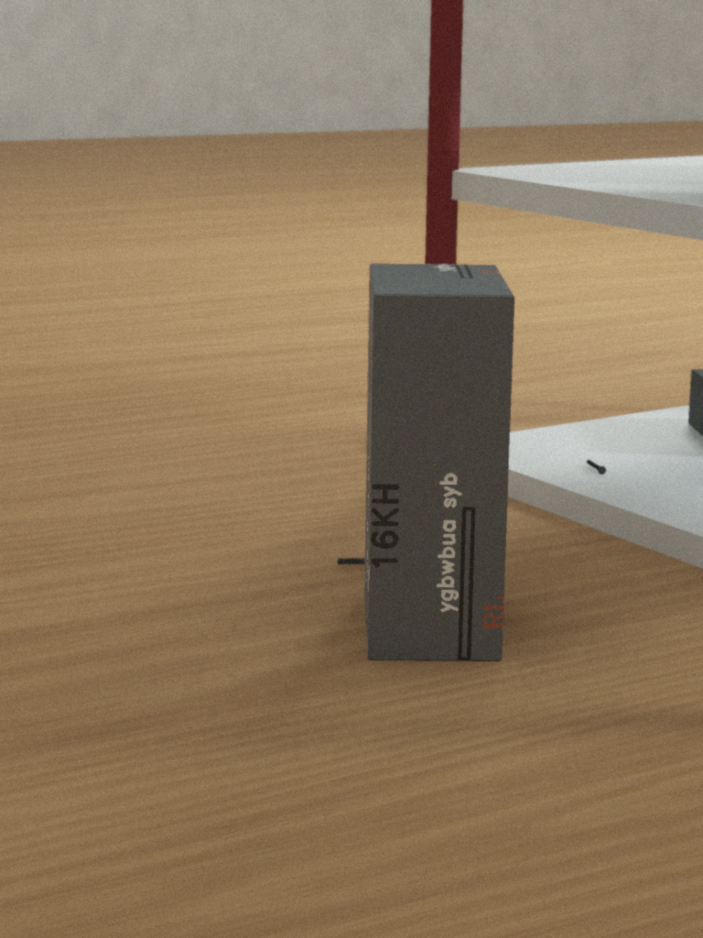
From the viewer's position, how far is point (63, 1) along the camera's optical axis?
11.822 feet

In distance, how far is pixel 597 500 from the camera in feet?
3.390

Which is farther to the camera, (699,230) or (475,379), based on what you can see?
(699,230)

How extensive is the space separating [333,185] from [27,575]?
198.6 cm

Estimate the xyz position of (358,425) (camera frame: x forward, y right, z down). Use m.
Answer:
(1.278, 0.005, -0.030)

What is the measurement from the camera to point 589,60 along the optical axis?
4.267 m

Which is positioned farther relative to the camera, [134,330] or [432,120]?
[134,330]

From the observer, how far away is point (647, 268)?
2.029 metres

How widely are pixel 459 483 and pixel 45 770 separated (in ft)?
0.734

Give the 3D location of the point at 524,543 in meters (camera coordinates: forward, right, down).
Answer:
(1.008, 0.096, 0.041)

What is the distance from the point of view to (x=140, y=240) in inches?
86.79

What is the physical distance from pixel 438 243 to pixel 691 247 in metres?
1.153

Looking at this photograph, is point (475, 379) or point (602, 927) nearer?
point (602, 927)

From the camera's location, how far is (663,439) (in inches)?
46.34

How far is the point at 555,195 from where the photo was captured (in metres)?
1.029

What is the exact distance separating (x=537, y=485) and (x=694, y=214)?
20.8 cm

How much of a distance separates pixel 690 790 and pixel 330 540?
351 mm

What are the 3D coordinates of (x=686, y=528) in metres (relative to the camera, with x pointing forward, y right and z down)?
(0.979, 0.180, 0.032)

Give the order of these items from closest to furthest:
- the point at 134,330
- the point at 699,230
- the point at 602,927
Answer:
the point at 602,927
the point at 699,230
the point at 134,330

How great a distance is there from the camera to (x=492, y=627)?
825mm

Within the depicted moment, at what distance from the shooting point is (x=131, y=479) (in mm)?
1129

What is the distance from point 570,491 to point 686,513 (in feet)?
0.243

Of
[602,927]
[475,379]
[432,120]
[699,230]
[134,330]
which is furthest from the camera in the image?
[134,330]
